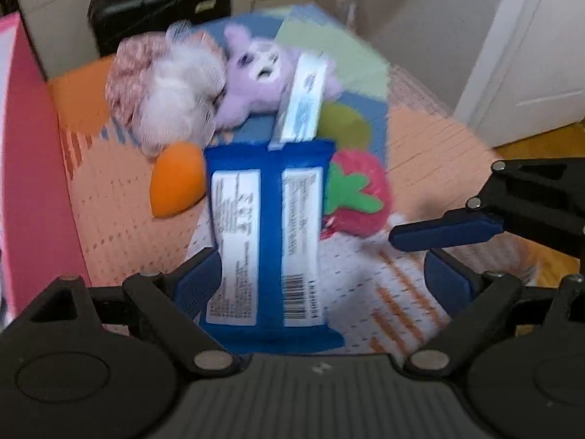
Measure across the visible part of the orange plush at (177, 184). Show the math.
Real size ≈ 4.8 cm
Opposite edges: (177, 142), (177, 215)
Apparent size = 215 - 142 = 73 px
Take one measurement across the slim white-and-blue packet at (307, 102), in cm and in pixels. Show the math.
Real size ≈ 2.7 cm
Opposite edges: (283, 97), (321, 106)
Apparent size = √((321 - 283)² + (106 - 97)²) = 39 px
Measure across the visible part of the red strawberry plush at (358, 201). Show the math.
Real size ≈ 5.7 cm
Opposite edges: (356, 236), (362, 150)
Apparent size = √((362 - 356)² + (236 - 150)²) = 86 px
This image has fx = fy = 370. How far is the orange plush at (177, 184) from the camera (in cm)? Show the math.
Distance from the camera = focal length · real size / apparent size = 370 · 4.8 / 73 = 24.3 cm
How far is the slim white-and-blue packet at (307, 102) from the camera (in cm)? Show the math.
Distance from the camera = focal length · real size / apparent size = 370 · 2.7 / 39 = 25.6 cm
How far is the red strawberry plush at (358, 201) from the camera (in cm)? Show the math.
Distance from the camera = focal length · real size / apparent size = 370 · 5.7 / 86 = 24.5 cm
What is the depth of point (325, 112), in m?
0.266
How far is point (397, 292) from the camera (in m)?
0.220
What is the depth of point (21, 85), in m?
0.181
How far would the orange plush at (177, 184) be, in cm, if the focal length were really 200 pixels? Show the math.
Distance from the camera = focal length · real size / apparent size = 200 · 4.8 / 73 = 13.2 cm
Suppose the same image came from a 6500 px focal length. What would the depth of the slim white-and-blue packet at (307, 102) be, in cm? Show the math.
Distance from the camera = focal length · real size / apparent size = 6500 · 2.7 / 39 = 450.0 cm
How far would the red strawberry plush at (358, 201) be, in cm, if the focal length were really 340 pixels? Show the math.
Distance from the camera = focal length · real size / apparent size = 340 · 5.7 / 86 = 22.5 cm
